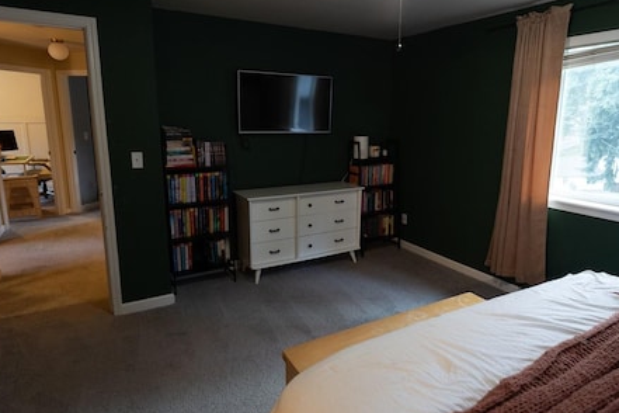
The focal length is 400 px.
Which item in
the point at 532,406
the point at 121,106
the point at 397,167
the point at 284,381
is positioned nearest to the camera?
the point at 532,406

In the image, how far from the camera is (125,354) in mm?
2524

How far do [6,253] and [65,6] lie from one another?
117 inches

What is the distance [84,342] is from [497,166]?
3.26 m

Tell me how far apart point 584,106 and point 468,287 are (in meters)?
1.67

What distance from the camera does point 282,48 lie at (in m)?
3.75

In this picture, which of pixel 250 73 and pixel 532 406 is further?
pixel 250 73

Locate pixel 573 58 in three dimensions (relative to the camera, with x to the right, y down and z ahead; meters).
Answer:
(1.85, -1.04, 2.61)

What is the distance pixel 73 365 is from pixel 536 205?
3.20 metres

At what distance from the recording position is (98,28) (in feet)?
8.57

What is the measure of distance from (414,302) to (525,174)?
1291 millimetres

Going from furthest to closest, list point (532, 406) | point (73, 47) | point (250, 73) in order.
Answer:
point (73, 47) → point (250, 73) → point (532, 406)

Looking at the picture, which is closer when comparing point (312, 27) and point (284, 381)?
point (284, 381)

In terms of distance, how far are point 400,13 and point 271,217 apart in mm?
2005

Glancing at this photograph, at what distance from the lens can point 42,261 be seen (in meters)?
4.10

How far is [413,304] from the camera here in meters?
3.08

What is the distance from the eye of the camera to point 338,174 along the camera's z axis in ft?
14.0

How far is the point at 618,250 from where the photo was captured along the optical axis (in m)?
2.51

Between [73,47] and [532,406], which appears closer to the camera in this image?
[532,406]

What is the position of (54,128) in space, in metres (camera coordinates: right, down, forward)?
(-3.56, -1.11, 5.85)

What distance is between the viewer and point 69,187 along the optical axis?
607 cm

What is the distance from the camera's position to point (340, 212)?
3.80m

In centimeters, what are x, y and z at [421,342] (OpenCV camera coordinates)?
(38, 45, 132)
